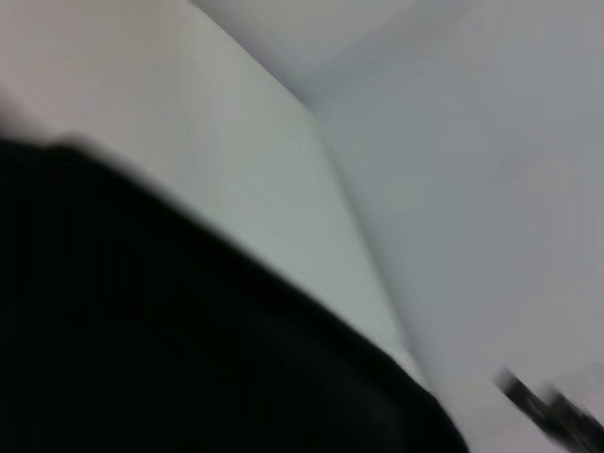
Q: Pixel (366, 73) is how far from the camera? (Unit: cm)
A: About 106.4 centimeters
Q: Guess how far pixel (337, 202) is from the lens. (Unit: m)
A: About 1.031 meters
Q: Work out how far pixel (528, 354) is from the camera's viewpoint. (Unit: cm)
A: About 83.5 centimeters
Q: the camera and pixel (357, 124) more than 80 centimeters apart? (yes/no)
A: Yes
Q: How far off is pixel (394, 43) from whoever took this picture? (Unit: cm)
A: About 104.9 centimeters
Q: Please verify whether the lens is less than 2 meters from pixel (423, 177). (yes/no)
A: Yes
